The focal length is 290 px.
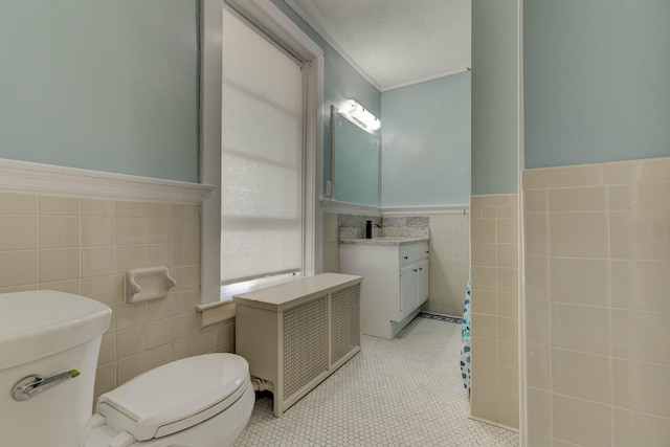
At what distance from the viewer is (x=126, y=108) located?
1.19 meters

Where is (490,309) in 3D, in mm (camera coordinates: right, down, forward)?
(720, 398, 1348)

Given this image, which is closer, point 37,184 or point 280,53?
point 37,184

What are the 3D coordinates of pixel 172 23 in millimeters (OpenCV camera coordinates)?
(-756, -928, 1351)

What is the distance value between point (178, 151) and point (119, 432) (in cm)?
110

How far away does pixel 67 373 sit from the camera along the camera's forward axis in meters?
0.53

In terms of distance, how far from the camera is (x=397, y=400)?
155 cm

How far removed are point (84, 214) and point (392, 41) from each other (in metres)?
2.62

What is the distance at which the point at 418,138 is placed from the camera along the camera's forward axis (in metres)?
3.28

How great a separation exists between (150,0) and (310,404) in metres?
2.04

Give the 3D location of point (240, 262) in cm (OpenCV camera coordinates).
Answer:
(-59, 24, 181)

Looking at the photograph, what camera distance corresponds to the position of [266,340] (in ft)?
4.75

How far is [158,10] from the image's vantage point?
130 centimetres

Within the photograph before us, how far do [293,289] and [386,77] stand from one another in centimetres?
264

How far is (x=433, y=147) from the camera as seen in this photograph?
3.20 m

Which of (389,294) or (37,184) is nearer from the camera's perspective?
(37,184)

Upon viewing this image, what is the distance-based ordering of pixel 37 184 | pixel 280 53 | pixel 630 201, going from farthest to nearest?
pixel 280 53 → pixel 37 184 → pixel 630 201

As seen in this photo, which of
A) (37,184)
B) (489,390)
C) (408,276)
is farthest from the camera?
(408,276)

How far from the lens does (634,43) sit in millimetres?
609

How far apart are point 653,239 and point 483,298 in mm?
857

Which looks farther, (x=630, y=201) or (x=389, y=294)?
(x=389, y=294)

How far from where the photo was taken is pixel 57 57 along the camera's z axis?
1.01 m

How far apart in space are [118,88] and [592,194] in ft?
5.23
